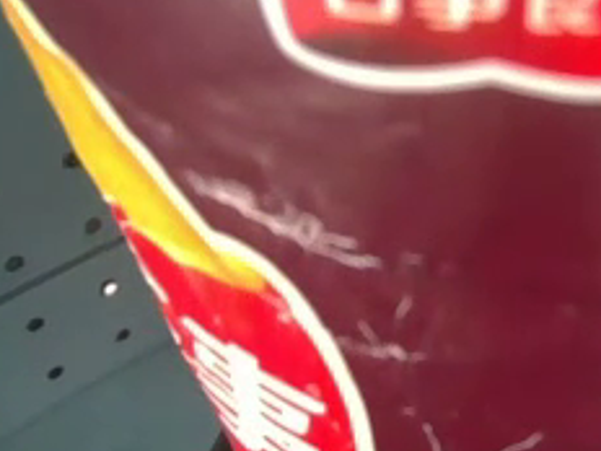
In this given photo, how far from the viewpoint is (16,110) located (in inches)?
9.44

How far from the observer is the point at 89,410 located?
0.998 ft

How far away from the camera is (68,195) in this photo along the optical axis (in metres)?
0.265

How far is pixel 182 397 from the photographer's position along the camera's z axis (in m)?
0.311

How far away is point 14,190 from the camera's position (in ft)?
0.827
